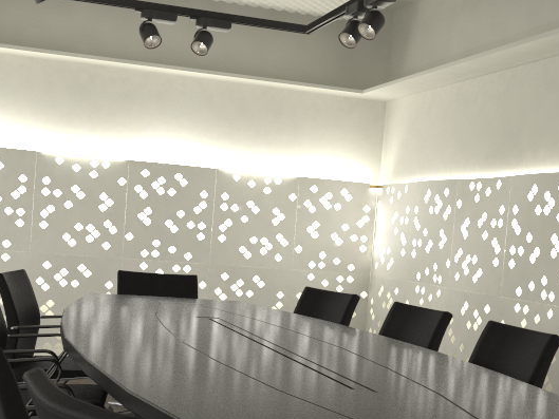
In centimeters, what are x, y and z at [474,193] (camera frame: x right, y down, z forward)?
(113, -9, 543)

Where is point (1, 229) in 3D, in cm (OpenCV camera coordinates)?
(-178, 13, 599)

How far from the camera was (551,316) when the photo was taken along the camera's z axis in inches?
185

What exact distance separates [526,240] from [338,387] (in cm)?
290

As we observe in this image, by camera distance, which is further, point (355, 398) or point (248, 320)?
point (248, 320)

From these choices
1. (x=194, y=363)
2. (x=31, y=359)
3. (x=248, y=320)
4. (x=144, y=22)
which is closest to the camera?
(x=194, y=363)

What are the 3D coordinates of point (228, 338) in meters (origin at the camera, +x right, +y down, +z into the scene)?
(-0.16, 0.42, 3.00)

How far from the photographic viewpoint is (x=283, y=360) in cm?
259

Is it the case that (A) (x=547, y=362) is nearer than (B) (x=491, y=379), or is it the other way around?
(B) (x=491, y=379)

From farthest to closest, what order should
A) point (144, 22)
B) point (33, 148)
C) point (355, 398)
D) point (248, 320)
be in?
point (33, 148) > point (144, 22) > point (248, 320) > point (355, 398)

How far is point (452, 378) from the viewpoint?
2491 millimetres

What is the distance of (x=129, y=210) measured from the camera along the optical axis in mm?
6218

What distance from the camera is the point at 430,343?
358cm

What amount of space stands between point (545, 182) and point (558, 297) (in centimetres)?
58

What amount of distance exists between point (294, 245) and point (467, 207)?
1.49 meters

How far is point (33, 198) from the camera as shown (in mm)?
6033

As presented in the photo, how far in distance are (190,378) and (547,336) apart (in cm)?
136

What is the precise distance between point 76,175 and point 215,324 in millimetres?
2994

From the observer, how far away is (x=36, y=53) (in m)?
6.00

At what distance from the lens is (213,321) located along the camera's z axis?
3.56 metres

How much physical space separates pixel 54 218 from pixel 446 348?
2623mm

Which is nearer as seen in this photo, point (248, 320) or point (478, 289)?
point (248, 320)

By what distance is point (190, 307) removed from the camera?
402cm
